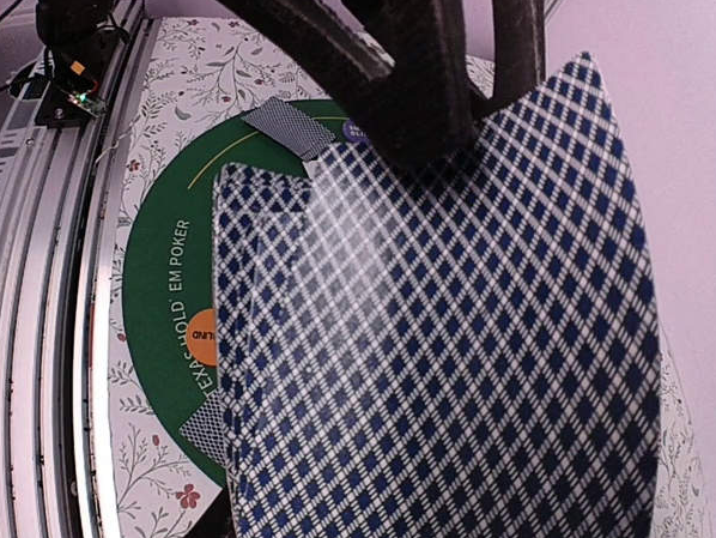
distance camera to the point at [377, 185] ... 7 centimetres
camera depth of the point at [321, 231] ... 7 centimetres
distance camera to the point at [68, 362] ... 27 centimetres
the point at [314, 254] depth value ... 7 centimetres
camera depth of the point at [274, 288] ... 7 centimetres
distance from the point at [68, 362] to the point at [274, 288] ... 31 centimetres
